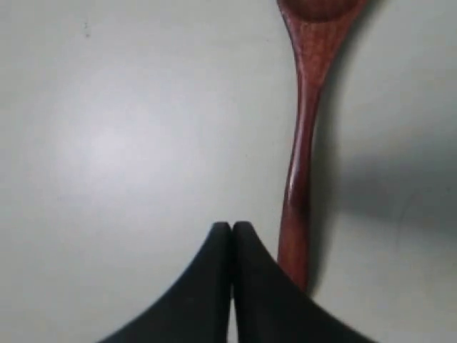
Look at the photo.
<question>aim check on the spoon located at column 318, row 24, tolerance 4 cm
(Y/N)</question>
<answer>N</answer>
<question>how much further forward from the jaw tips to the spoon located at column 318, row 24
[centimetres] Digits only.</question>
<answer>4.1</answer>
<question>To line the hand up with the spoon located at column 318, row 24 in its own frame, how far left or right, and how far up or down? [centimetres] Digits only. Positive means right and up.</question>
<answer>3.2, 7.1</answer>
